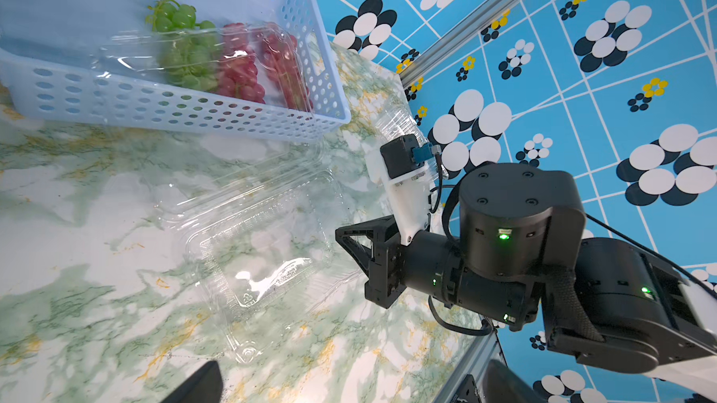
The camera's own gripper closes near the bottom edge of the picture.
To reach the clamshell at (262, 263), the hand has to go left.
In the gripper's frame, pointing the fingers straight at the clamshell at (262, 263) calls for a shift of 11 cm left and 10 cm down.
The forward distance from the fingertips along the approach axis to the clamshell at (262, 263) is 21 cm.
